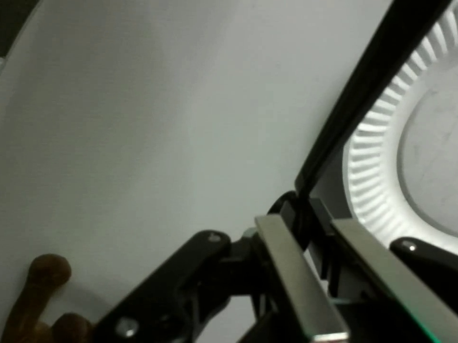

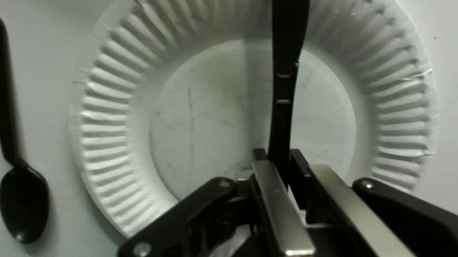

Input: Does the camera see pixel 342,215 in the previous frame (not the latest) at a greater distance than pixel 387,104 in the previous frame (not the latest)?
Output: yes
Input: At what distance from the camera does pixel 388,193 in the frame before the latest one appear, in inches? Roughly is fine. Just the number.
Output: 10
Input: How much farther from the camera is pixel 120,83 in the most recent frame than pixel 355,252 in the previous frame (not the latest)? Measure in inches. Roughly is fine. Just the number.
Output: 2
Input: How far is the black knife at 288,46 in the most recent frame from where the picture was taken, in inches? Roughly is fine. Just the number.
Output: 5
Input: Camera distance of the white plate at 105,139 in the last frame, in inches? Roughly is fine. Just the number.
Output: 7
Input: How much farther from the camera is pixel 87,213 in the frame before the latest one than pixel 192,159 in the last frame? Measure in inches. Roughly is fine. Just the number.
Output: 4
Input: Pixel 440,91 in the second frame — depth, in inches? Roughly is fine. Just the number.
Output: 7
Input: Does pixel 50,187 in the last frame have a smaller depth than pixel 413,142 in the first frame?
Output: yes
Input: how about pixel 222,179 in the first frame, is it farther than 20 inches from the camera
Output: no
